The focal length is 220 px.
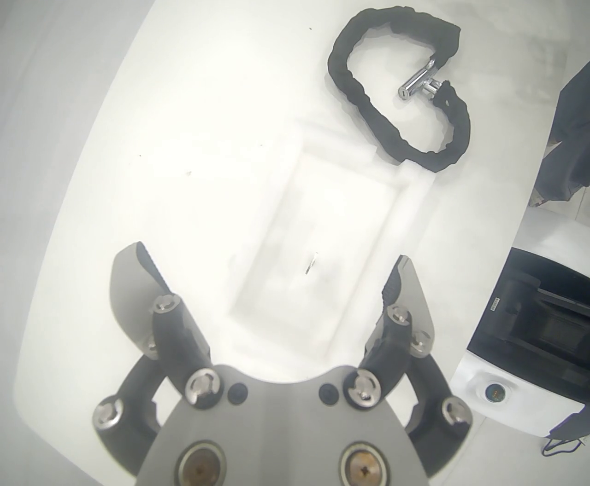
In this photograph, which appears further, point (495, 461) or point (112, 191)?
point (495, 461)

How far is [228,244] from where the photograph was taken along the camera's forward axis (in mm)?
291

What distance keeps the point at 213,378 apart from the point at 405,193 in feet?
0.85

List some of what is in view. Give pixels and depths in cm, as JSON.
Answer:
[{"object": "key", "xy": [312, 263], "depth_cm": 26.9}, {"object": "short shiny cylinder", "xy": [417, 85], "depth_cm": 26.1}]

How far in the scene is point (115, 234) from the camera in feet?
1.01

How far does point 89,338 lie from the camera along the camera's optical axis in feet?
1.02

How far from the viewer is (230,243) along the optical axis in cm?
29.1

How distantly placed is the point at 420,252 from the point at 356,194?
0.345ft

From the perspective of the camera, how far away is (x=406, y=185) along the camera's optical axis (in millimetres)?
248

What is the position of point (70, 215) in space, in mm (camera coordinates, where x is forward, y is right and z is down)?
(315, -326, -42)

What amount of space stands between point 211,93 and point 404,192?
28.4cm

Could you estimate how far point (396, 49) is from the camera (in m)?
0.27

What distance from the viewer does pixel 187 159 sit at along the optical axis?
11.75 inches

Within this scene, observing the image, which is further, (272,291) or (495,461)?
(495,461)

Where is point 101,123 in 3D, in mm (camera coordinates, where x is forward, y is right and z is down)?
(311, -277, -179)

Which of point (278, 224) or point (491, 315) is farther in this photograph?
point (491, 315)

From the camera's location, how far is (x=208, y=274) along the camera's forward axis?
294 mm

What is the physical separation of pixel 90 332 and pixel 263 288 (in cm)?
27.9
